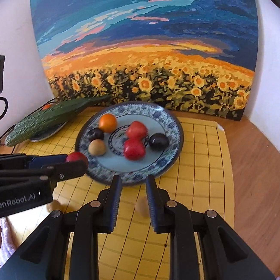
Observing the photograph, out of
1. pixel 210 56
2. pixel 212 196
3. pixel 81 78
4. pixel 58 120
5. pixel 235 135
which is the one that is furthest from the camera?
pixel 81 78

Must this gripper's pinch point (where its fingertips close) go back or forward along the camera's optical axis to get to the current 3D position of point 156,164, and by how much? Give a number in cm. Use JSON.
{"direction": "forward", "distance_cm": 5.1}

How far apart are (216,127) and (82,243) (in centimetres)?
25.8

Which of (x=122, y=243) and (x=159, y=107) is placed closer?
(x=122, y=243)

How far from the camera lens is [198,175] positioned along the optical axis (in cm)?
16.8

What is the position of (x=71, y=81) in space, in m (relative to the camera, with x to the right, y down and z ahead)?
(-0.168, -0.147, 0.273)

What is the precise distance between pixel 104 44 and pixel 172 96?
170mm

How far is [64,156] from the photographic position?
0.490 ft

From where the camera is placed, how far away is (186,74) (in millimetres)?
209

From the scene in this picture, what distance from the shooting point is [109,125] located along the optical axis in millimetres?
216

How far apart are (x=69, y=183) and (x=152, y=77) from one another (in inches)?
9.26

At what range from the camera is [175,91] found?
239 mm

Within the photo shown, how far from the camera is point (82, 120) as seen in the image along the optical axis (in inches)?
10.93

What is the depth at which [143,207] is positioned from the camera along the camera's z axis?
14.4 cm

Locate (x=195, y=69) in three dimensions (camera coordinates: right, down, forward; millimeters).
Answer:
(99, -125, 197)

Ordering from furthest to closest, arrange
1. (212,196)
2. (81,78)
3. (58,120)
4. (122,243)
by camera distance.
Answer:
(81,78)
(58,120)
(212,196)
(122,243)

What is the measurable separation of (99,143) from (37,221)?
0.559 feet

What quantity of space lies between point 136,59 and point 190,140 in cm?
17.3

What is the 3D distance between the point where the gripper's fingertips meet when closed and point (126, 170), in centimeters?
5.4

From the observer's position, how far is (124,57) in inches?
8.39

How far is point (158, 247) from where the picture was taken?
0.11 metres

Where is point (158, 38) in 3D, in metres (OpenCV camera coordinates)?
(0.032, -0.172, 0.174)

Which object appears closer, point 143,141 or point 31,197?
point 31,197

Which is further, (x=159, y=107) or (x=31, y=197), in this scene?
(x=159, y=107)

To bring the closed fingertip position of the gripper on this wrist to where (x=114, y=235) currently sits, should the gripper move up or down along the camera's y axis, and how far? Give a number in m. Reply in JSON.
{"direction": "down", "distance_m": 0.074}

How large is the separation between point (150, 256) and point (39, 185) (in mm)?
136

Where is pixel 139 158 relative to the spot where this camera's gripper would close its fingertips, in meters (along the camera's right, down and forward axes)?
(0.004, -0.015, 0.048)
